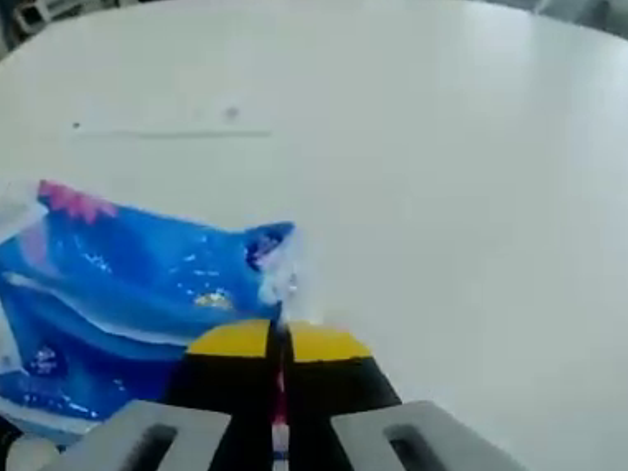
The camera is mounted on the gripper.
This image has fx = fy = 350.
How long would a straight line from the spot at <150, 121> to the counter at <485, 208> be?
33.9cm.
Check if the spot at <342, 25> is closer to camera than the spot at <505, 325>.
No.
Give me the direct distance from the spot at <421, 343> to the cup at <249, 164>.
No cup visible.
